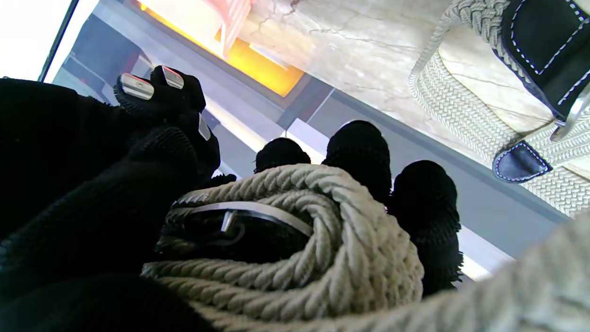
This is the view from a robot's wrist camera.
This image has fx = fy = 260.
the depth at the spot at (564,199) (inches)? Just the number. 9.4
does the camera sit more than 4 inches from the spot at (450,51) yes
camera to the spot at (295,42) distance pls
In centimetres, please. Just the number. 39.1
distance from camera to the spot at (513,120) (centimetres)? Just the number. 22.4
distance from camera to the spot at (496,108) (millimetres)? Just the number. 222
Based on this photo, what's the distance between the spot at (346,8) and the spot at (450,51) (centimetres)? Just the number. 9.1
